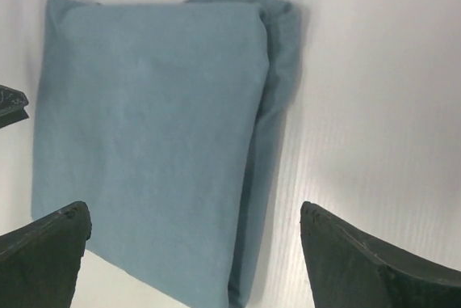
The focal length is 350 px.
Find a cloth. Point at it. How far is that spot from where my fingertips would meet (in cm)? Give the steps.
Where the fingertips would meet: at (190, 211), depth ~ 14.9 cm
Cloth: at (169, 78), depth ~ 28.3 cm
Forward = object depth - fingertip depth = 28.3 - 14.9 = 13.4 cm
Right of the fingertips ~ -2.3 cm
Down from the fingertips ~ -9.3 cm
Straight-line distance = sqrt(forward**2 + right**2 + down**2) = sqrt(13.4**2 + (-2.3)**2 + (-9.3)**2) = 16.5 cm
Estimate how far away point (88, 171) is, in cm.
34.6
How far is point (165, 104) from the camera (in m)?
0.285
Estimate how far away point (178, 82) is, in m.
0.278
